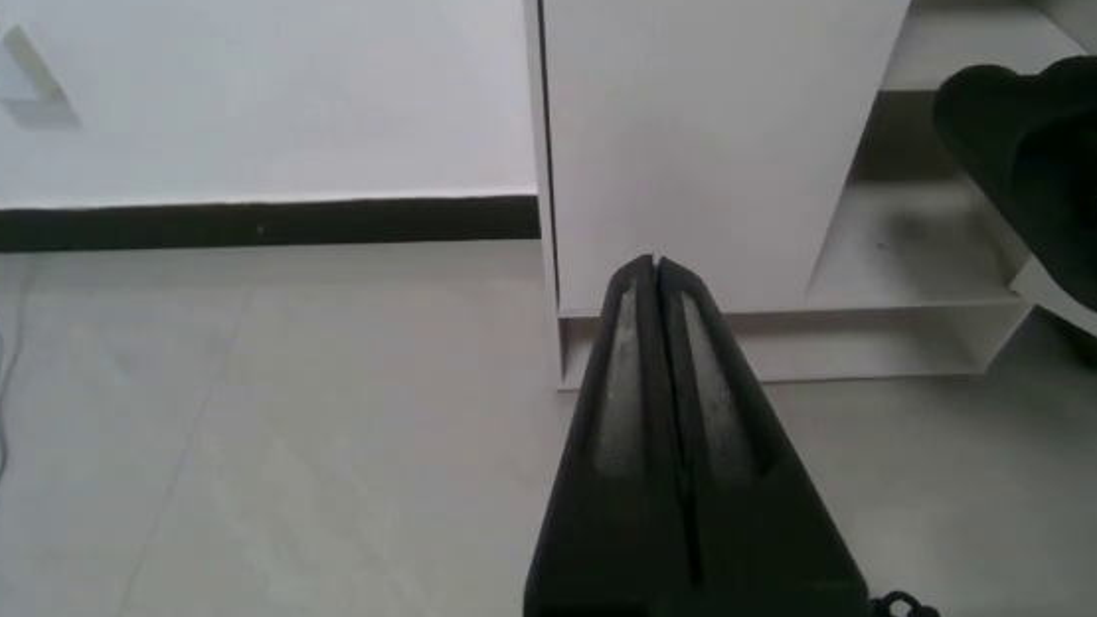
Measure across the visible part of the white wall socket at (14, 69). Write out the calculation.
Physical size ≈ 6.6 cm
Opposite edges: (14, 26), (14, 99)
Size in pixels = 99 - 26 = 73 px
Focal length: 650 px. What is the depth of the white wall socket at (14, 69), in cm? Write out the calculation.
Distance from the camera = focal length · physical size / size in pixels = 650 · 6.6 / 73 = 58.8 cm
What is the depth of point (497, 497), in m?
0.582
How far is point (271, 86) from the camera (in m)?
0.621
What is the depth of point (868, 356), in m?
0.684
